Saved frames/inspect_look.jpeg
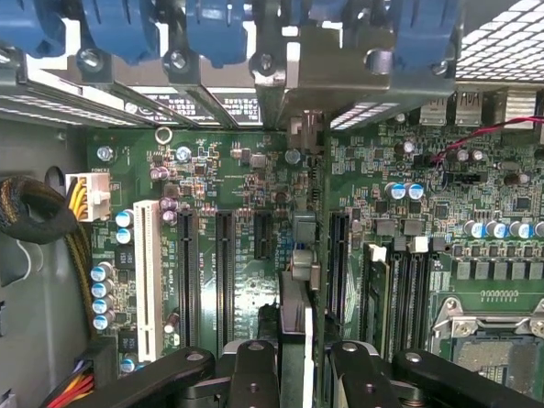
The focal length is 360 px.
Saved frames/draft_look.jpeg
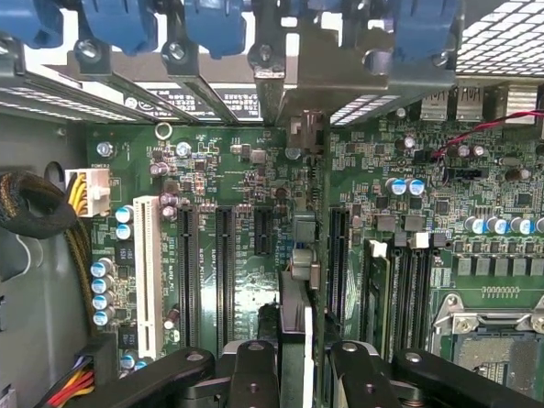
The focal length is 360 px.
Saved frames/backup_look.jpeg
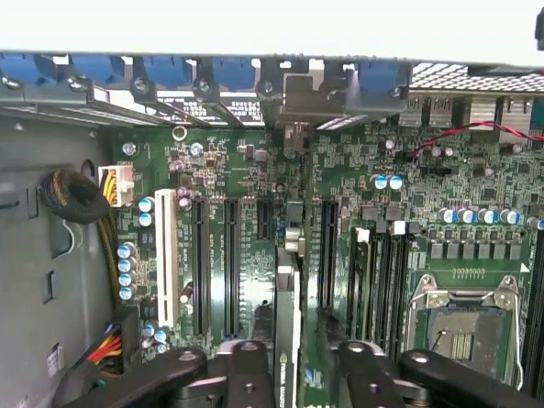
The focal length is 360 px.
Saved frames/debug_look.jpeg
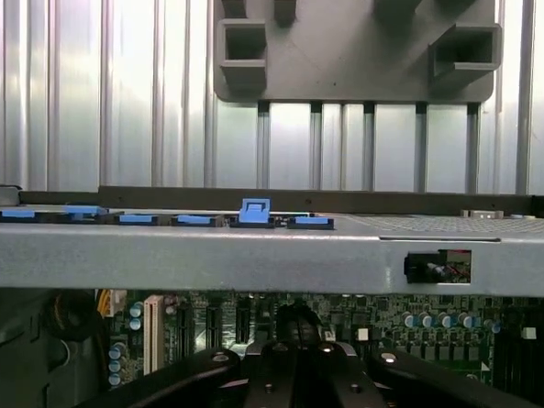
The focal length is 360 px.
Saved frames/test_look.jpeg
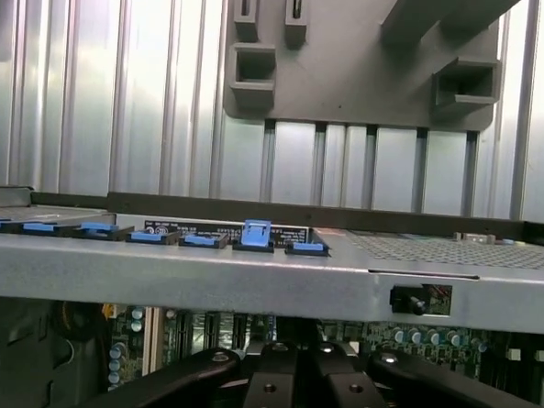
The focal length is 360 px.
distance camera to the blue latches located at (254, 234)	0.15m
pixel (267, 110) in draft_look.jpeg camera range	0.14m
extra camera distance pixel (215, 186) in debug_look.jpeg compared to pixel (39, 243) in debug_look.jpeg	0.17m
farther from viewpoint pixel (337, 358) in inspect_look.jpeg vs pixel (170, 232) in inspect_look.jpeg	pixel (170, 232) in inspect_look.jpeg
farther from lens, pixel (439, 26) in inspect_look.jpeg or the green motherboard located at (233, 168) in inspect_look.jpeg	the green motherboard located at (233, 168) in inspect_look.jpeg
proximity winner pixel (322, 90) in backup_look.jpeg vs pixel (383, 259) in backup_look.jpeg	pixel (322, 90) in backup_look.jpeg
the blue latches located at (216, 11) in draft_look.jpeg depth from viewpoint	0.07m
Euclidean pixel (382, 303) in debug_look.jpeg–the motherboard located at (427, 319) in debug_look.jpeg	0.03m
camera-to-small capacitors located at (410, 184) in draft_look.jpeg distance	0.19m
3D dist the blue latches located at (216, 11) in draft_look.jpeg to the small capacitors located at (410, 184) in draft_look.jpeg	0.15m
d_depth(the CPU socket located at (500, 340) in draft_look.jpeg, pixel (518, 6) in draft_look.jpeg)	0.12m
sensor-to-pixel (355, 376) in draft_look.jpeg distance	0.09m
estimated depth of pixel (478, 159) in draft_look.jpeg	0.19m
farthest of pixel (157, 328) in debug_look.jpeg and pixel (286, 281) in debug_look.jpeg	pixel (157, 328) in debug_look.jpeg
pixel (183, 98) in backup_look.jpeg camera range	0.12m
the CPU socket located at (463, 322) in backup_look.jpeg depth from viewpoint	0.24m
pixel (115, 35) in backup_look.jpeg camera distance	0.07m
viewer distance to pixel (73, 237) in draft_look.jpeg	0.19m
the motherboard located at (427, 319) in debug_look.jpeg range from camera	0.25m
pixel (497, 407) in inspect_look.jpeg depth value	0.08m
